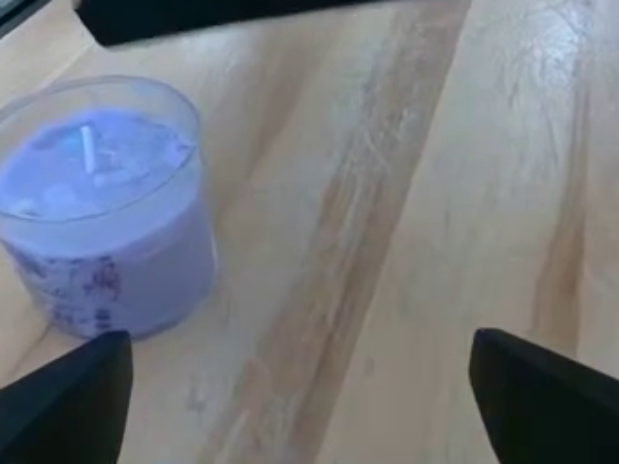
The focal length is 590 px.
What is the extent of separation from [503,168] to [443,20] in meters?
0.09

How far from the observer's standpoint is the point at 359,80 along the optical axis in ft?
0.71

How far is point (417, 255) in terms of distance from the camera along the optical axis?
0.519 ft

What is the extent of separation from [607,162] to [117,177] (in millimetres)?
143

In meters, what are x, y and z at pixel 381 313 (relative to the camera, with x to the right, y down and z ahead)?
(0.017, 0.020, 0.145)

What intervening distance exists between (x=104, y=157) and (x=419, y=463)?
0.308 feet

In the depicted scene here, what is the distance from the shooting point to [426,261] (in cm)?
15.7

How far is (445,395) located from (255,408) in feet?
0.13

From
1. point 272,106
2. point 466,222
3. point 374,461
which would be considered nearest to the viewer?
point 374,461

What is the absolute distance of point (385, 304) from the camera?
147 millimetres

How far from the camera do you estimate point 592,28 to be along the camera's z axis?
0.24 m

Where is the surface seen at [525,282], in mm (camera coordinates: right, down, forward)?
(53, 13, 152)

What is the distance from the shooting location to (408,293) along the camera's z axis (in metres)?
0.15

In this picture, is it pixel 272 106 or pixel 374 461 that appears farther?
pixel 272 106

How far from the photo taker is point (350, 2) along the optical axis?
0.344ft

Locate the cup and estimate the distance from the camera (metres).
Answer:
(95,211), 0.116 metres

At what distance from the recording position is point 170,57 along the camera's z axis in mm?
231

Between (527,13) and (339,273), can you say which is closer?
(339,273)
